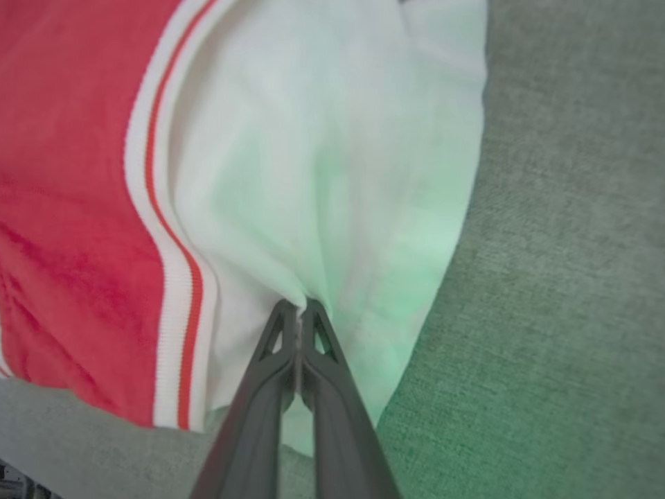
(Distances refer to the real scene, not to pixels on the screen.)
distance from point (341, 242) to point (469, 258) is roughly 1.3 inches
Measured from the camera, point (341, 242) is 3.6 inches away.
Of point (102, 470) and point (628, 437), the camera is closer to point (628, 437).
